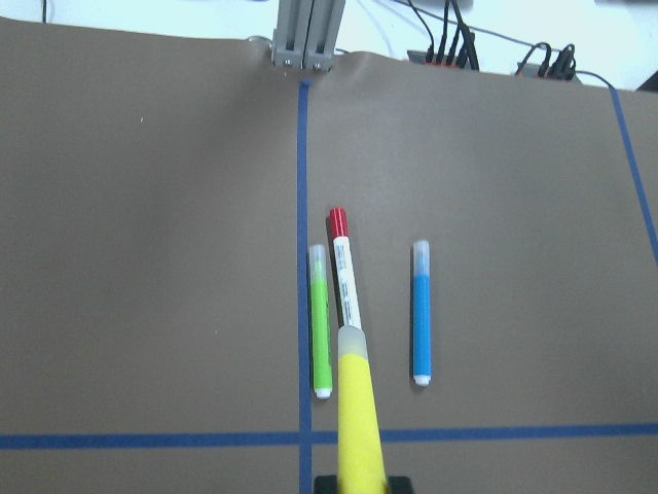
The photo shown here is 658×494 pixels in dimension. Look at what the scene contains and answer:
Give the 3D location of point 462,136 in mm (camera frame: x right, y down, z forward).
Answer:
(151, -128, 543)

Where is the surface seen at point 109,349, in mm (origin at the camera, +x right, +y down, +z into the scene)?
(-181, 83, 393)

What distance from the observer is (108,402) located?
14.90 inches

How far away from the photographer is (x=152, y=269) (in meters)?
0.425

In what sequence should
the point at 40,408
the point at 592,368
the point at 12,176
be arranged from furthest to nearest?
the point at 592,368 → the point at 12,176 → the point at 40,408

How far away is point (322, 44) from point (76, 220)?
0.299 metres

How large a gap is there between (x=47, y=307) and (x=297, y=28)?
34.6cm

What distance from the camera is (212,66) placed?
0.516m

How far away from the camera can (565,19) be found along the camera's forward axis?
812 millimetres

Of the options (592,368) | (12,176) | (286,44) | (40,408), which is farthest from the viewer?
(286,44)

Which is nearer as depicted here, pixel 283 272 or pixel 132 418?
pixel 132 418

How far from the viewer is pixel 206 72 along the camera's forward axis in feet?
1.680

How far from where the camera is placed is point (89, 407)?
0.375 m

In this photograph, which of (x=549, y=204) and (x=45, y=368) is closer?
(x=45, y=368)

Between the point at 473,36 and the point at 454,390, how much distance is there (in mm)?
454

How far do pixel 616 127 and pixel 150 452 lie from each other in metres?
0.626

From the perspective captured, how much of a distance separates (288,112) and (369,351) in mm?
264

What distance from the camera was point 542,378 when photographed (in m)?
0.452

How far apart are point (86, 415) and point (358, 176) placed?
1.072ft

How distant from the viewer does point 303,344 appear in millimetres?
424

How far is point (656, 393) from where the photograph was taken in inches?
18.35

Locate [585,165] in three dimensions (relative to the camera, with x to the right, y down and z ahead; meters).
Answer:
(0.302, -0.098, 0.561)
